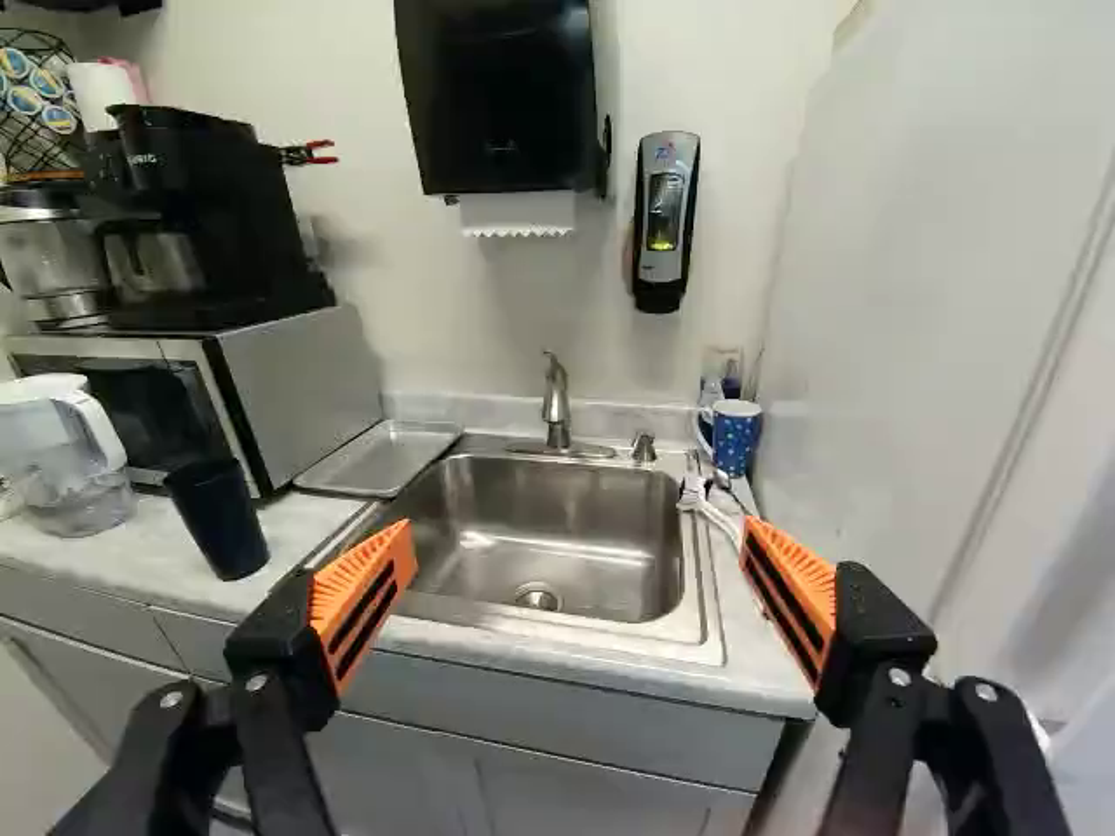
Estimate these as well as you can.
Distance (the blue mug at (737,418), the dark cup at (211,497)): 32.6 inches.
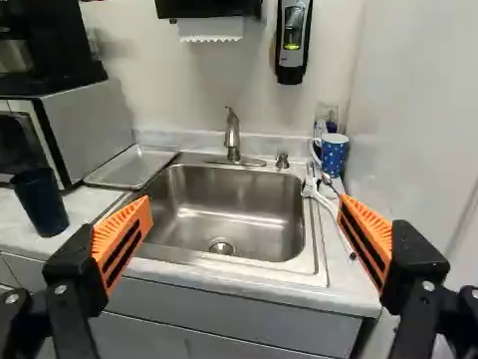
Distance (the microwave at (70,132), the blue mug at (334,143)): 33.7 inches.
